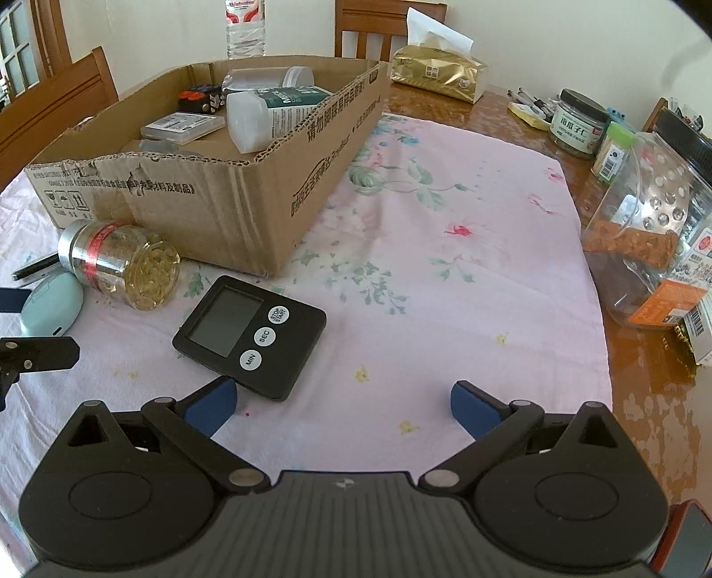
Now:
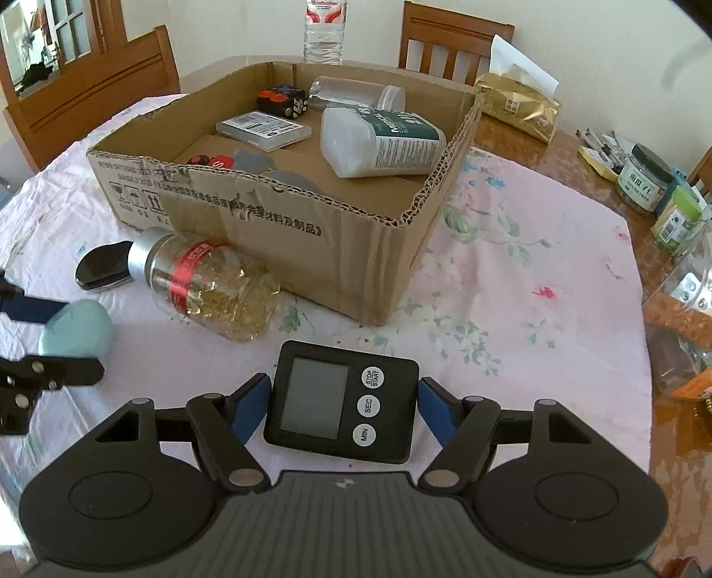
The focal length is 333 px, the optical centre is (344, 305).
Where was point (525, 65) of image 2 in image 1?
[441, 31]
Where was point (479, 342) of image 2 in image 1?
[379, 281]
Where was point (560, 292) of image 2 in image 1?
[478, 229]
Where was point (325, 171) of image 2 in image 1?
[230, 151]
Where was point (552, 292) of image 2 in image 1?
[468, 230]
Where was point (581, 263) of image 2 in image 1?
[503, 201]
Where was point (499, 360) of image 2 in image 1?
[404, 297]
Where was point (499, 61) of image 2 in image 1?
[416, 32]
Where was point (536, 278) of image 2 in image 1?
[450, 219]
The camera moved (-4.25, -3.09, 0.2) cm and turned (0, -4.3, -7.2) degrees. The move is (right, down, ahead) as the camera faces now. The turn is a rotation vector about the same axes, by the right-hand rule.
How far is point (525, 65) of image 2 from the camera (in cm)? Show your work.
Match in image 1: (441, 31)
Lens distortion: too large to triangulate
Estimated depth ≈ 30.0 cm
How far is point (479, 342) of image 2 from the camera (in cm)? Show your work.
Match in image 1: (379, 281)
Lens distortion: too large to triangulate
Estimated depth ≈ 18.3 cm
